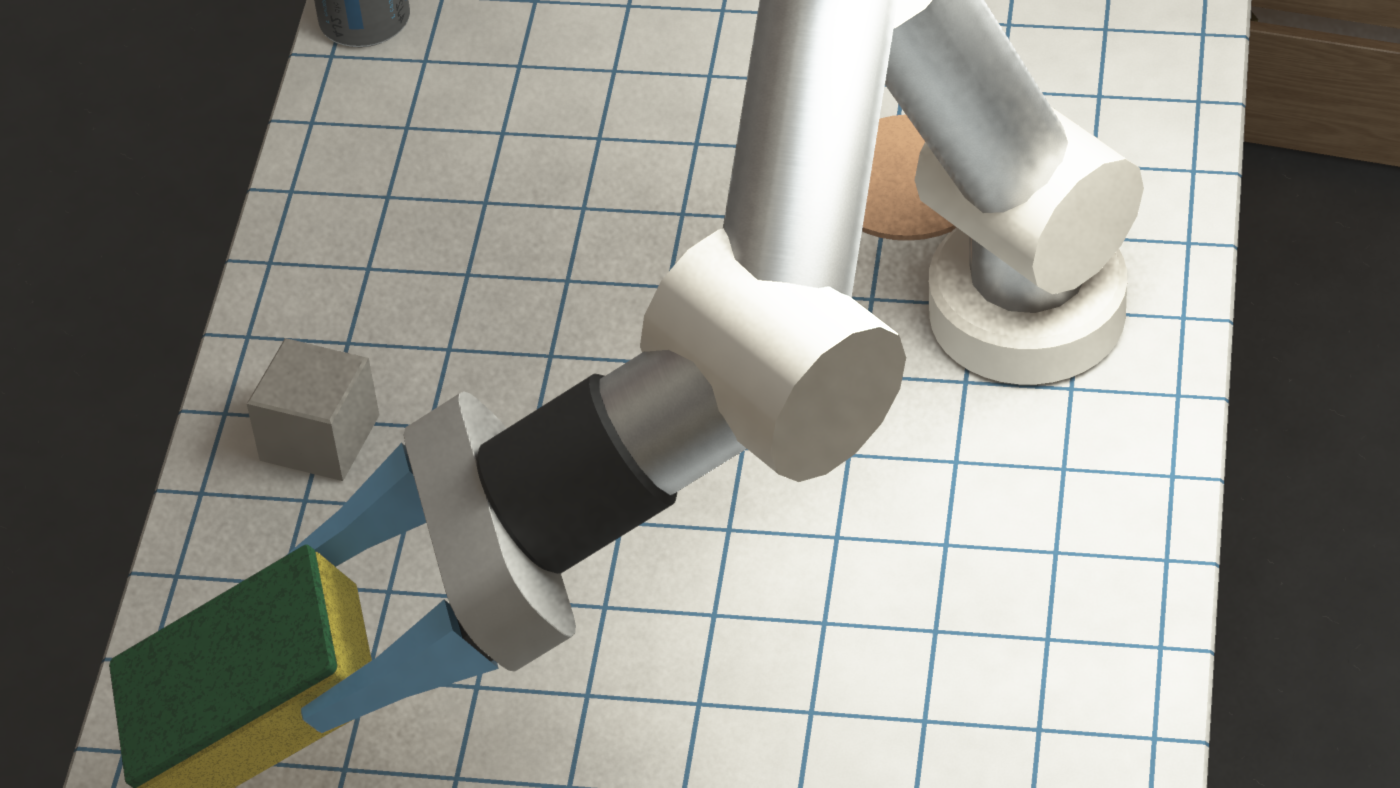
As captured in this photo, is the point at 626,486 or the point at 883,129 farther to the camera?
the point at 883,129

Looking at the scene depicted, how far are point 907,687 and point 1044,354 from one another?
0.676ft

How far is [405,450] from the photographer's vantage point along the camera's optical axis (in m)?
1.629

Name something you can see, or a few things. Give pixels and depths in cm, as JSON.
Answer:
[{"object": "block", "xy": [313, 409], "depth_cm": 182.8}]

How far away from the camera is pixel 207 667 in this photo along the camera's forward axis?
1.617m

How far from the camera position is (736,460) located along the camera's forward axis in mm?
1851

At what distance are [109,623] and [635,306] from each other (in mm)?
948

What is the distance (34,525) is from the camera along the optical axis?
111.04 inches

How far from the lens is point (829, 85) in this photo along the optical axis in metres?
1.553

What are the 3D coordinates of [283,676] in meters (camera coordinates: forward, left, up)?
(1.589, 0.182, -0.124)

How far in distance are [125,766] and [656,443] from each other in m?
0.284

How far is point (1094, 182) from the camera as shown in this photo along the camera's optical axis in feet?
5.870

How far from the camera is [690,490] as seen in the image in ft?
6.034

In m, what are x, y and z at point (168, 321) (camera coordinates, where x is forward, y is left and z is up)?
(2.958, 0.433, 0.059)

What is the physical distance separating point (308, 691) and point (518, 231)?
44.6 centimetres

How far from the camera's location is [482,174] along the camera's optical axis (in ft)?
6.562

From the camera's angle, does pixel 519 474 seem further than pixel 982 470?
No
